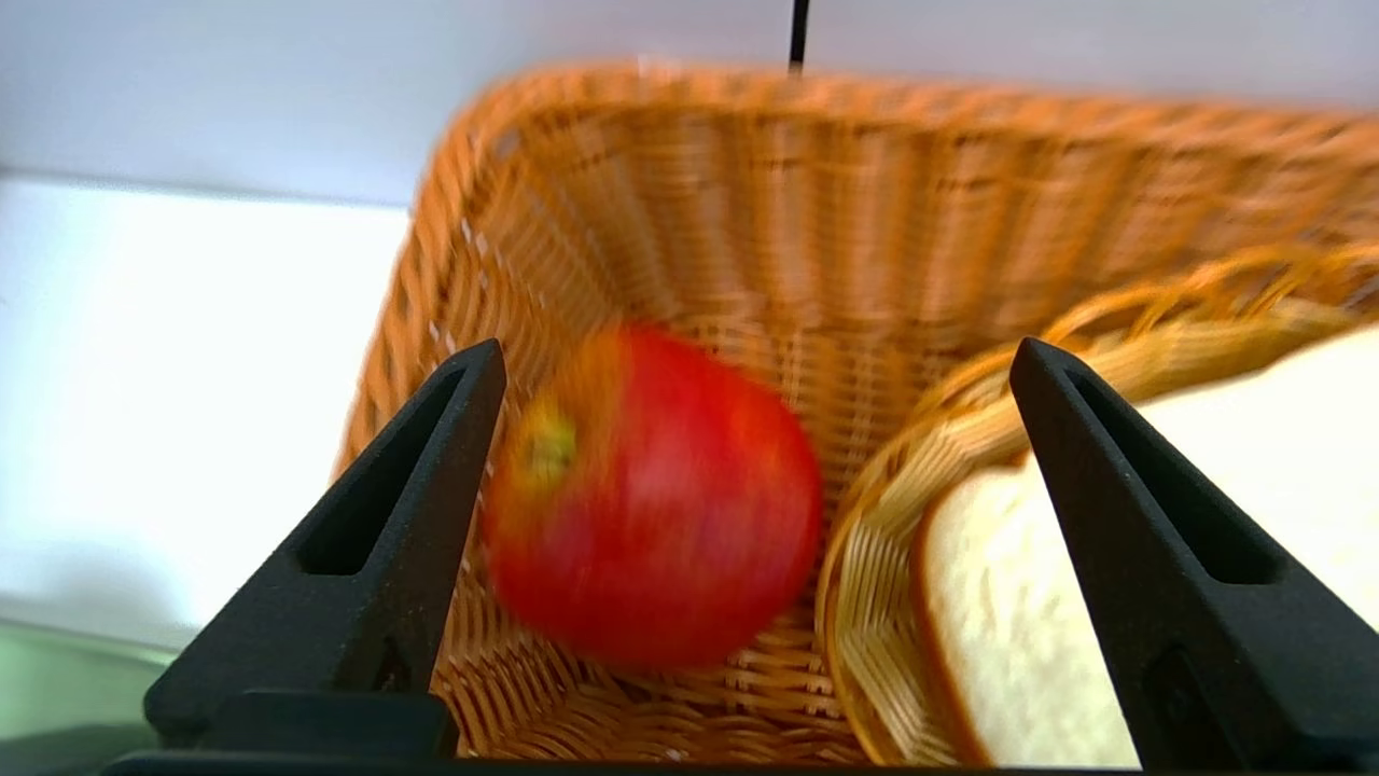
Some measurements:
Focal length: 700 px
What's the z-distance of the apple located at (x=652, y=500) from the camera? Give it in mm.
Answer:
140
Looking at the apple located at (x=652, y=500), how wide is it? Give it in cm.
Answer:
7.3
